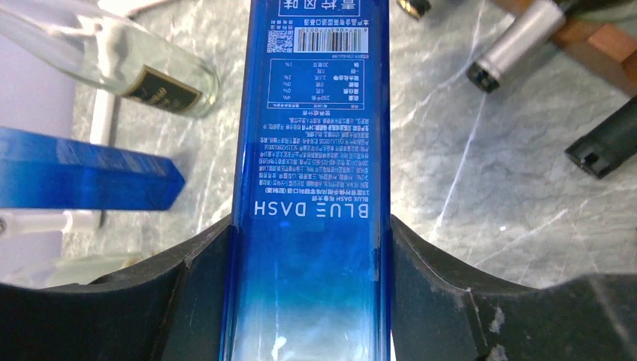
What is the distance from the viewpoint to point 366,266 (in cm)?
11.3

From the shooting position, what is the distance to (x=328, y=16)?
5.36 inches

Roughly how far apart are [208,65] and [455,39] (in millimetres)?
310

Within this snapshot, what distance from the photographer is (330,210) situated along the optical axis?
0.118 metres

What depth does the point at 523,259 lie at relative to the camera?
258 millimetres

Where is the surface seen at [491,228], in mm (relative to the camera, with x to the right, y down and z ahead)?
(140, 41, 272)

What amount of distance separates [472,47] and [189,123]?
0.369 m

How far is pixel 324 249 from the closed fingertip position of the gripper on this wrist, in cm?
3.5

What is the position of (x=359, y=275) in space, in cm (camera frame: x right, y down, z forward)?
(1.2, 3.3, 11.3)

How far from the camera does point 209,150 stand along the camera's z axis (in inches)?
17.24

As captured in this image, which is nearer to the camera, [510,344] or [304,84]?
[510,344]

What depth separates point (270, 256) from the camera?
0.379ft

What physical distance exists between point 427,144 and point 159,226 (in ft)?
1.270

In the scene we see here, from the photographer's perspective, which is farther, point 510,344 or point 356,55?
point 356,55

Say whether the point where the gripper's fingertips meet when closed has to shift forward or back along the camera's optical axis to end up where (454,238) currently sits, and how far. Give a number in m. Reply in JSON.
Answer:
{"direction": "forward", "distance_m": 0.135}

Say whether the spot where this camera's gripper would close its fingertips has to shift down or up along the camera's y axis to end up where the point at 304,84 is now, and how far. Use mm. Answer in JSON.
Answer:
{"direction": "up", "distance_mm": 56}

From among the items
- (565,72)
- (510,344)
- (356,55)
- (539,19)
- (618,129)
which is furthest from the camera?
(565,72)

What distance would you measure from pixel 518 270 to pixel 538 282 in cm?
1.6

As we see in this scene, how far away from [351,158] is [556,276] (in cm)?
22.5

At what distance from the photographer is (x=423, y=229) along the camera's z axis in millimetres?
298

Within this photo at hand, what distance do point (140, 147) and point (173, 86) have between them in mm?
186

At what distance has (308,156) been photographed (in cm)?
12.3

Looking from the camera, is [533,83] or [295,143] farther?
[533,83]

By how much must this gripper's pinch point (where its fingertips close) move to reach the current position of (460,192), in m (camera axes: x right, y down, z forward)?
(0.126, -0.007, 0.137)

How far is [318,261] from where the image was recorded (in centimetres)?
11.4

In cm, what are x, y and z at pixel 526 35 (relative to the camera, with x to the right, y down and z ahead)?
(14.9, -10.5, 23.7)

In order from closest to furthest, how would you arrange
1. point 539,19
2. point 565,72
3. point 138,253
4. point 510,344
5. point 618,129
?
1. point 510,344
2. point 618,129
3. point 539,19
4. point 565,72
5. point 138,253
